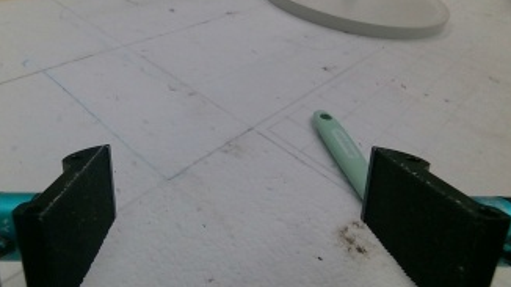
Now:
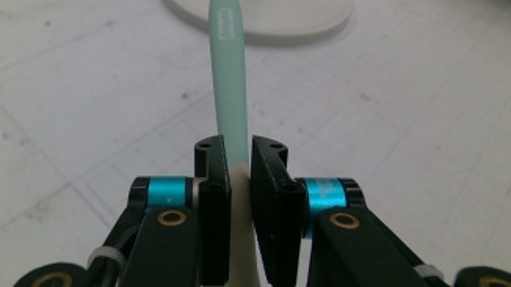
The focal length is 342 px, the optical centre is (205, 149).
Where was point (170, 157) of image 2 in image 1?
[337, 113]
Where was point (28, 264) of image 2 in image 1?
[242, 191]
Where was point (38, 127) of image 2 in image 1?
[200, 84]
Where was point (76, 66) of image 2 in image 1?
[213, 41]
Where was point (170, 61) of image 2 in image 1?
[298, 43]
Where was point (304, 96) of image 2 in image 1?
[436, 75]
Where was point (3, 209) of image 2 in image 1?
[196, 144]
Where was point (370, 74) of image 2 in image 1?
[488, 63]
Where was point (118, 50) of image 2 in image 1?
[246, 33]
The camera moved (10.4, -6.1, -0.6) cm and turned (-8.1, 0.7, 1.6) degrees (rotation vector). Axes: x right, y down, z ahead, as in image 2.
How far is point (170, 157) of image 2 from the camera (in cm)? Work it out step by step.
In image 1: (337, 113)
Lens distortion: small
Without the rotation = (337, 113) rotated by (8.1, -0.7, -1.6) degrees = (334, 60)
Parallax in x = 334 - 170 = 164 px
Pixels from centre = 334 - 205 = 129 px
Depth = (focal length × move right - pixels from centre × move ahead) / parallax = (342 × 10.4 - 129 × (-0.6)) / 164 = (3556.8 - (-77.4)) / 164 = 3634.2 / 164 = 22.2 cm
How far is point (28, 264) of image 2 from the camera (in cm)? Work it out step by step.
In image 1: (242, 191)
Lens distortion: small
Without the rotation = (242, 191) rotated by (8.1, -0.7, -1.6) degrees = (238, 141)
Parallax in x = 238 - 28 = 210 px
Pixels from centre = 238 - 205 = 33 px
Depth = (focal length × move right - pixels from centre × move ahead) / parallax = (342 × 10.4 - 33 × (-0.6)) / 210 = (3556.8 - (-19.8)) / 210 = 3576.6 / 210 = 17.0 cm
